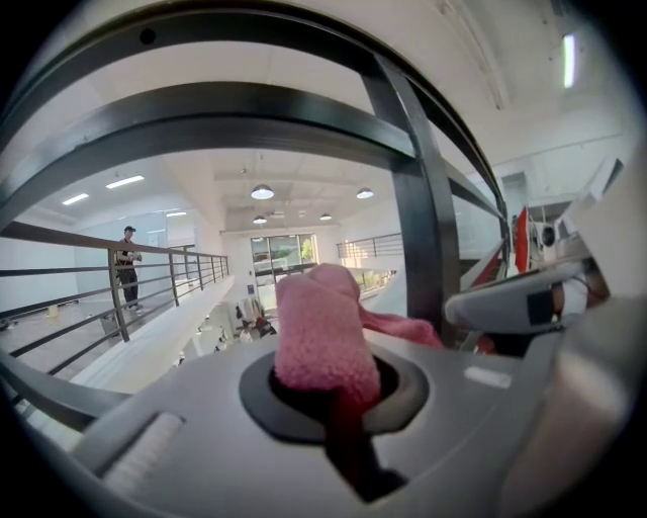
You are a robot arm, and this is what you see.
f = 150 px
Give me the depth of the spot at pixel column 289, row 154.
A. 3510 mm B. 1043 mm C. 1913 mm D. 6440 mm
A.
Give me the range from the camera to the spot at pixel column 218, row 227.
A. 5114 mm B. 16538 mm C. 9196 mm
A.
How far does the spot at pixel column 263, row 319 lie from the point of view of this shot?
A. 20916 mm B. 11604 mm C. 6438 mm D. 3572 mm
C.
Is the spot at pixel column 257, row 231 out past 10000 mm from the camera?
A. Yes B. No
B.
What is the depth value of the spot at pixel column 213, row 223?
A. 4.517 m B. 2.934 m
A.
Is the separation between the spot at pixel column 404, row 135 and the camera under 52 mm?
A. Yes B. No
B.
